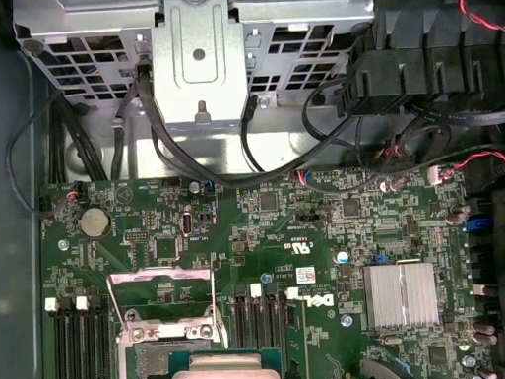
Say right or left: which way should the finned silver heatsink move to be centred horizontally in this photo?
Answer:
left
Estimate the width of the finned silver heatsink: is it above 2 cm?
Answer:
yes
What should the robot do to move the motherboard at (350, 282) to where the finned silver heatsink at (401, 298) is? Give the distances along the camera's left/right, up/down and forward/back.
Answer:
3.0 cm to the right, 1.0 cm down and 1.0 cm back
